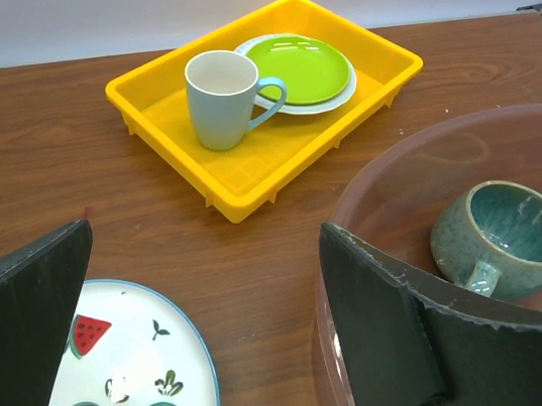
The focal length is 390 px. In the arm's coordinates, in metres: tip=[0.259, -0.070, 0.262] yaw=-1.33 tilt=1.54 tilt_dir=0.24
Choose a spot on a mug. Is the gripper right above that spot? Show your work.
Mug: at (224, 83)
Where the gripper would land: (207, 367)
Gap right in the image ≈ 0.013 m
Gap up in the image ≈ 0.305 m
Image right, in the arm's axes = (cos(yaw), sin(yaw)) = (cos(-1.33), sin(-1.33)) = (0.238, -0.971)
Image up, in the arm's axes = (-sin(yaw), cos(yaw)) = (0.971, 0.238)
Move = gap right * image right + gap up * image up = 0.013 * (0.238, -0.971) + 0.305 * (0.971, 0.238) = (0.299, 0.060) m
Target = tip + move = (0.259, -0.070) + (0.299, 0.060) = (0.558, -0.010) m
Length of the move = sqrt(0.299^2 + 0.060^2) = 0.305 m
Lined up (within 0.02 m)? 0.305 >= 0.02, so no
